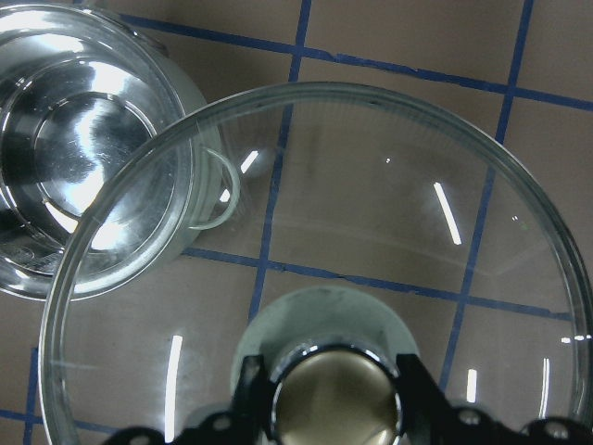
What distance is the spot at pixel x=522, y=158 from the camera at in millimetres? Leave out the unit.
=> 475
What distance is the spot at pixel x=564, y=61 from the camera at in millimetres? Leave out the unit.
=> 461
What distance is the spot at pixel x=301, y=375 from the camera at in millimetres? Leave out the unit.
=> 132
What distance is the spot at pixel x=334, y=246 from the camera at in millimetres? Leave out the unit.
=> 485
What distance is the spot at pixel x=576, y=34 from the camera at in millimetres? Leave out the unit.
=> 457
